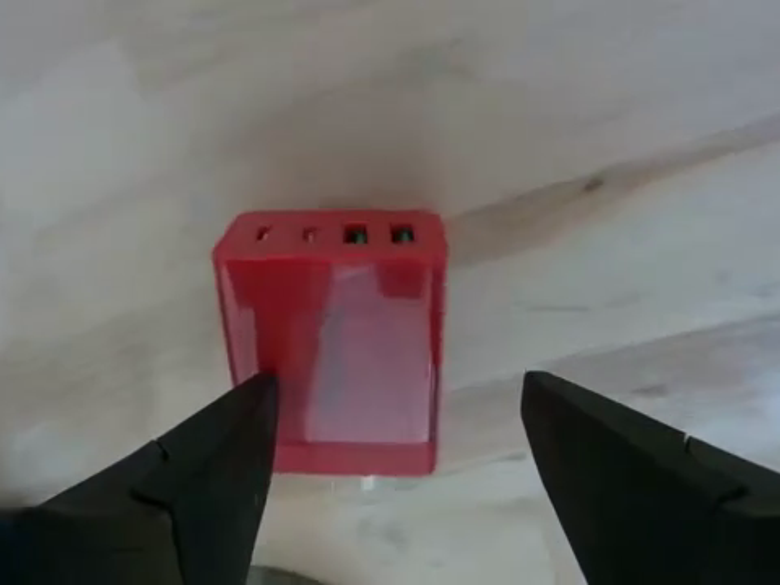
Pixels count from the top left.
What is the separation between the fingertips and the red block at x=330, y=338? Use centimeters. Digits only.
Answer:
1.8
